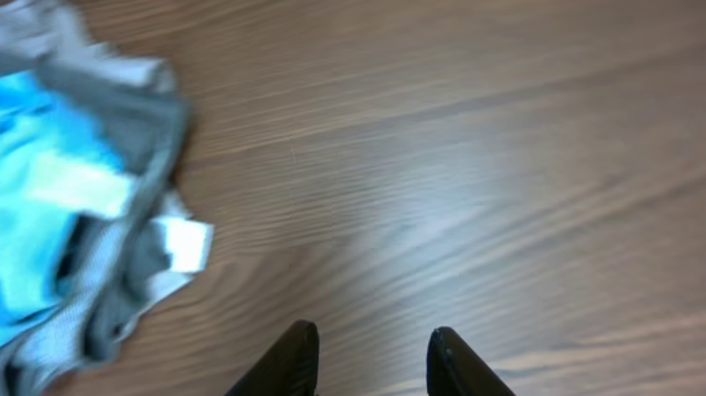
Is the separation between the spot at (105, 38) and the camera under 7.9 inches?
Nope

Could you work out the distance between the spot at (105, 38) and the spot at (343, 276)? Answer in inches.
11.6 inches

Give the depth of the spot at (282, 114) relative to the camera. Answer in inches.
14.5 inches

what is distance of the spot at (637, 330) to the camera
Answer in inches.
12.9 inches

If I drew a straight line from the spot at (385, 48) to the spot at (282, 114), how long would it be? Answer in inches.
4.2 inches

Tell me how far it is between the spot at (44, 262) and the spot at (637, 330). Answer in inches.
16.1 inches

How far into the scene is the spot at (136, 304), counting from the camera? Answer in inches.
11.9 inches

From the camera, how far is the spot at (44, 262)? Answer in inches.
9.5 inches

